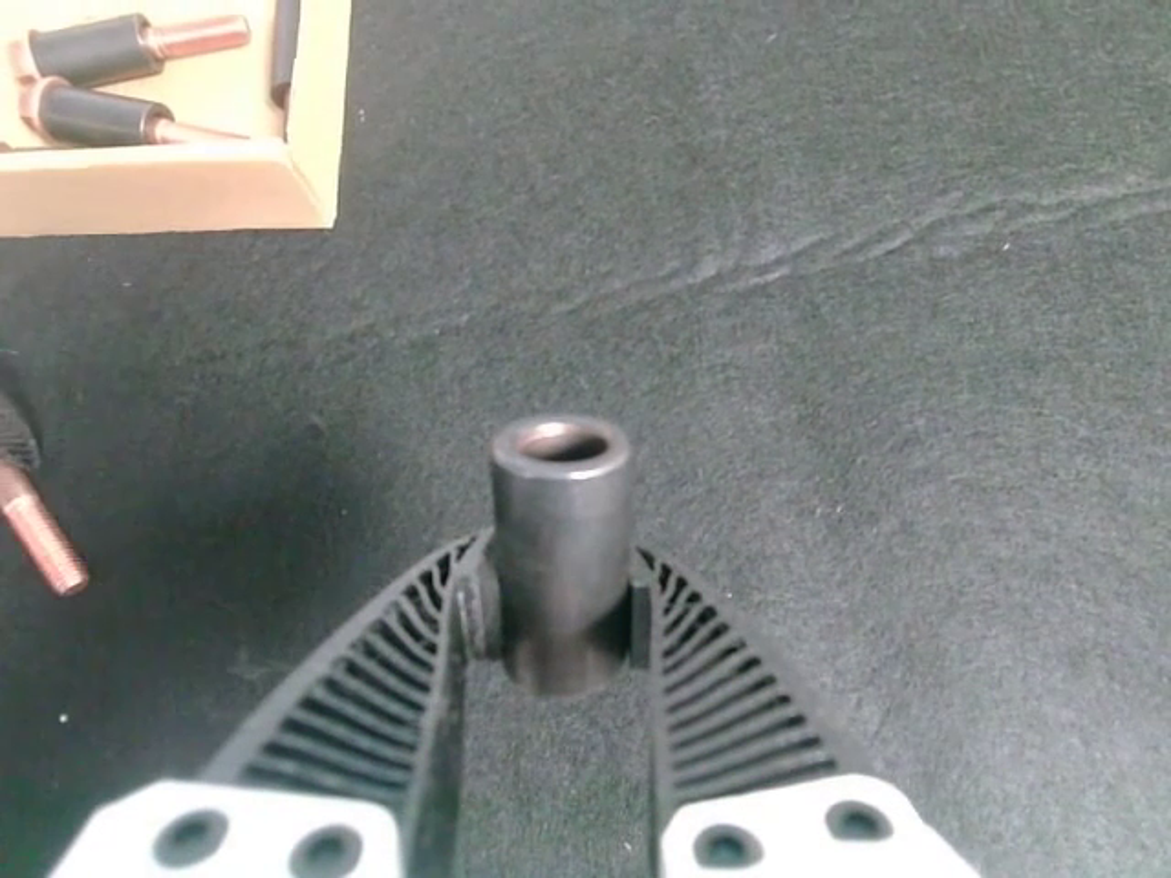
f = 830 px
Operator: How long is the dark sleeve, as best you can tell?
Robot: 0.042 m.
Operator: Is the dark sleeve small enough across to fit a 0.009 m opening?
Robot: No.
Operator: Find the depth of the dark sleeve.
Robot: 0.113 m.
